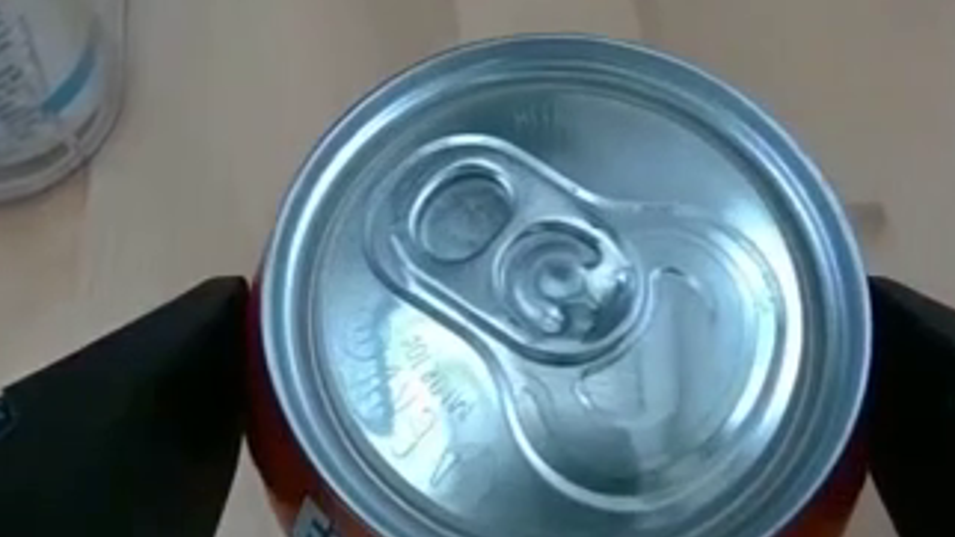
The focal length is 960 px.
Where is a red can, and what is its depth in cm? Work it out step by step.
Pixel: (567, 333)
Opposite edges: (252, 349), (866, 365)
Apparent size = √((866 - 252)² + (365 - 349)²) = 614 px
True size ≈ 5.6 cm
Distance from the camera = focal length × true size / apparent size = 960 × 5.6 / 614 = 8.8 cm
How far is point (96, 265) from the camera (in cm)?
22.2
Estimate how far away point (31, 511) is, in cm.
6.1
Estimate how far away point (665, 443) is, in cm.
8.5
